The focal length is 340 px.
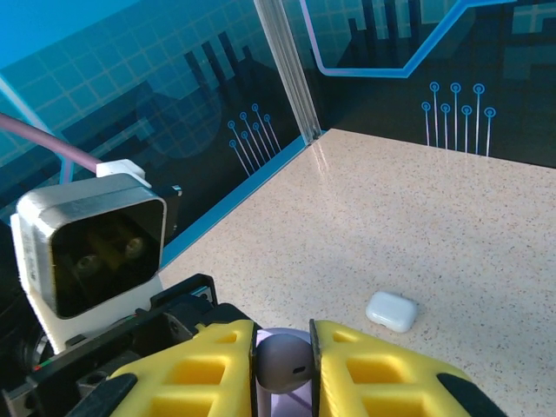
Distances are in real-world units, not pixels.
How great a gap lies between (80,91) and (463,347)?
67.7 cm

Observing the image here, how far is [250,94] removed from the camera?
0.776 metres

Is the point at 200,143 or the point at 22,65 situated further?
the point at 200,143

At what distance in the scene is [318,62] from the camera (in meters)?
0.755

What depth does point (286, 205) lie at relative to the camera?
69.3cm

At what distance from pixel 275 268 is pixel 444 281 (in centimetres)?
25.8

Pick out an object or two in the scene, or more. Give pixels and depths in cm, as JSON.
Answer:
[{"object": "lavender earbud", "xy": [283, 363], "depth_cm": 8.2}, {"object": "speckled tabletop", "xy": [417, 226], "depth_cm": 53.6}]

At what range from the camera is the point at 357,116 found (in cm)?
77.4

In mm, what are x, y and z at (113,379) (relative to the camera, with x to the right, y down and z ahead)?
(-30, 30, 61)

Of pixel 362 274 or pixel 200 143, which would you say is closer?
pixel 362 274

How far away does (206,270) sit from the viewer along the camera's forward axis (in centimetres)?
63.2

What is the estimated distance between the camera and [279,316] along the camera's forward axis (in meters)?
0.502

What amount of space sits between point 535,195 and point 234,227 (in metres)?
0.516

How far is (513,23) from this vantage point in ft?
1.480

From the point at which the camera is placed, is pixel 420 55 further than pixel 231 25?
No

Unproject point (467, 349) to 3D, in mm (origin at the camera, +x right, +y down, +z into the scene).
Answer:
(213, 156, 381)

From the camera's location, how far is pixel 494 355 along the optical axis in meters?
0.367

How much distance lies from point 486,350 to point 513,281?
0.338ft
